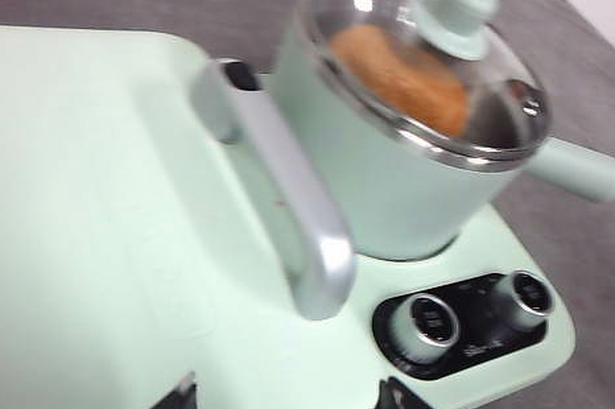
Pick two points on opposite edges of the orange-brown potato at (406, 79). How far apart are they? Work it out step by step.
True size ≈ 8.9 cm
Edge pixels: (331, 40), (469, 112)
Apparent size = sqrt((469 - 331)^2 + (112 - 40)^2) = 156 px
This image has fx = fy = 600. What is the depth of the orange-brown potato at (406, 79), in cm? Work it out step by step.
Depth = focal length * true size / apparent size = 600 * 8.9 / 156 = 34.2 cm
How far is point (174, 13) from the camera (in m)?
0.522
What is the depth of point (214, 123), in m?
0.311
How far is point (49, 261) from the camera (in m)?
0.239
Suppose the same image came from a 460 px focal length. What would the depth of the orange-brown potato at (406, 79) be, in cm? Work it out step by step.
Depth = focal length * true size / apparent size = 460 * 8.9 / 156 = 26.2 cm
